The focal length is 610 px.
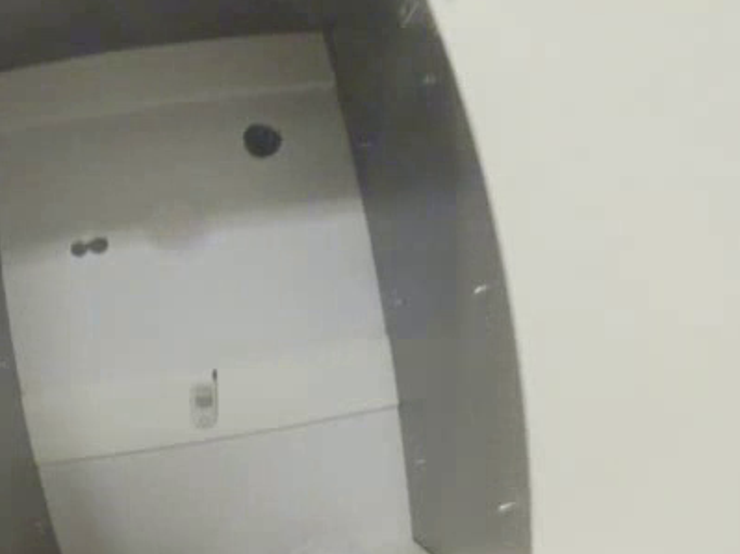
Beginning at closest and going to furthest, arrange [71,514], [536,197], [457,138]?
1. [536,197]
2. [457,138]
3. [71,514]

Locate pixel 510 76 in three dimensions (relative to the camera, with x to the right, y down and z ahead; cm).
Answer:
(7.0, -11.0, 27.2)

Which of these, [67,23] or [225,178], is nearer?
[67,23]

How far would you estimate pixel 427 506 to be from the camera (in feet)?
1.65

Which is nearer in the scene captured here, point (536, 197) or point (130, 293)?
point (536, 197)

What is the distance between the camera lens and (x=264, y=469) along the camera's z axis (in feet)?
1.71

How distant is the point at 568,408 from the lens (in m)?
0.28

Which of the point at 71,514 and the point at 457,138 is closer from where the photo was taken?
the point at 457,138

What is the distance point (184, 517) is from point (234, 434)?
0.10 metres

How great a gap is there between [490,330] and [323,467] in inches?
10.50

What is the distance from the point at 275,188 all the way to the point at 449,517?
0.36m

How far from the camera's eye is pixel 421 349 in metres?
0.48

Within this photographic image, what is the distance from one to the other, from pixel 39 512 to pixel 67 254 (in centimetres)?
26.3

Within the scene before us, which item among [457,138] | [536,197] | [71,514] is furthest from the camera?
[71,514]

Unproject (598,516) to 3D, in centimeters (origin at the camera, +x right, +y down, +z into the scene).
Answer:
(11.2, 12.3, 25.1)

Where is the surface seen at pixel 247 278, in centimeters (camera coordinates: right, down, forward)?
(-10.9, 0.1, 53.6)

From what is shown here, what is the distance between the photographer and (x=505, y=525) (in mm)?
362

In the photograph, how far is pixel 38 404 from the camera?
18.22 inches

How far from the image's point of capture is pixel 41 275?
18.76 inches

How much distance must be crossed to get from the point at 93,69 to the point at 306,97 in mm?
207

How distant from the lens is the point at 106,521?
1.552ft

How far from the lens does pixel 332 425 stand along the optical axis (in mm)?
542

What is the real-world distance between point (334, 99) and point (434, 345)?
11.77 inches
